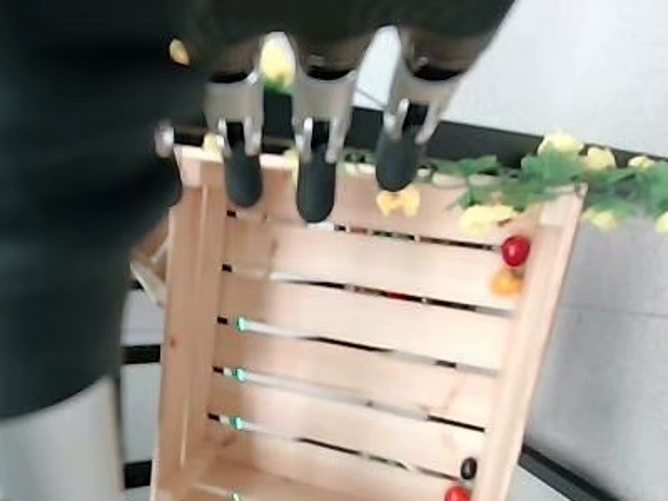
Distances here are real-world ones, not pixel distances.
Work out how far the spot at (438, 435) is from the spot at (461, 471).
Answer: distance from the spot at (438, 435) to the spot at (461, 471) is roughly 4.7 cm
Between the spot at (74, 154) and the spot at (461, 471), which is nearer the lens?
Answer: Between the spot at (461, 471) and the spot at (74, 154), the one closer to the camera is the spot at (74, 154).
Judging from the image, how far is the spot at (206, 249) from the spot at (231, 493)?
Answer: A straight line from the spot at (206, 249) to the spot at (231, 493) would be 28.3 cm long.
Find the distance between the spot at (231, 493) and the camera.
Answer: From the viewpoint of this photo, the spot at (231, 493) is 57.2 cm away.
Give the depth of the spot at (206, 249) relative to the camera.
Answer: The camera is separated from the spot at (206, 249) by 57.1 cm.
The spot at (74, 154) to the spot at (333, 219), how far?
Answer: Straight-line distance, the spot at (74, 154) to the spot at (333, 219): 54.8 cm.
the depth at the spot at (333, 219)?
Answer: Measured from the camera, the spot at (333, 219) is 59.6 cm away.
So how far away from us is the spot at (309, 425) in this picture?
Answer: From the lens, the spot at (309, 425) is about 61.3 cm away.
